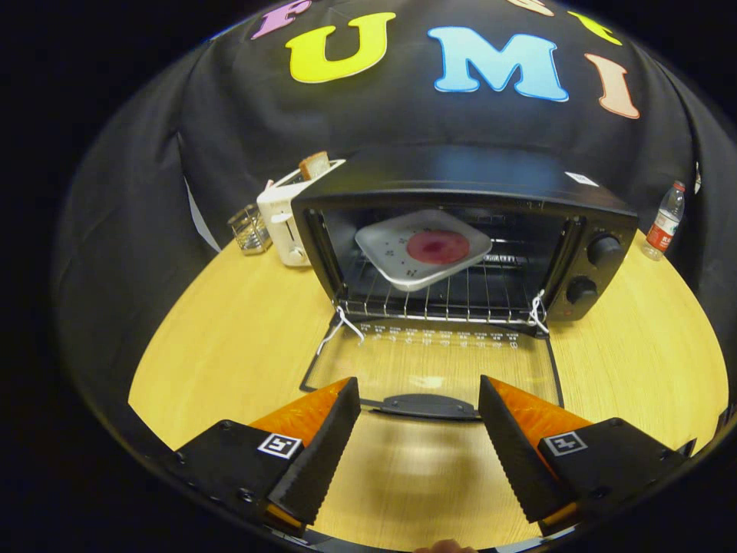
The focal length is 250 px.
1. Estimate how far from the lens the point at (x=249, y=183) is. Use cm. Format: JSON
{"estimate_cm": 70.6}
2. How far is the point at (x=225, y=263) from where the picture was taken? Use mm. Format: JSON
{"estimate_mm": 528}
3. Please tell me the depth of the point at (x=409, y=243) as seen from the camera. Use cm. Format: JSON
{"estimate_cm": 31.6}
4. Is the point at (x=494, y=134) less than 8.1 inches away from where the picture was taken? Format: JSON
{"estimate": false}
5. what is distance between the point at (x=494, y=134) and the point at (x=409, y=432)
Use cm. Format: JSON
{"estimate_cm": 69.9}
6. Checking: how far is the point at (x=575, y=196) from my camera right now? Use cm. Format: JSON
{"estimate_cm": 14.9}
